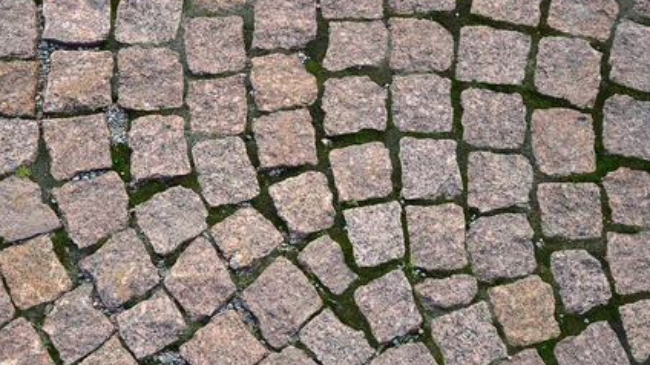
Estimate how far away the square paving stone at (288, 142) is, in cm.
388.7
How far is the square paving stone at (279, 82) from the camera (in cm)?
396.5
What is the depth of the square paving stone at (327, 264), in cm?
374.4
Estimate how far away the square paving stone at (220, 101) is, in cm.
392.0
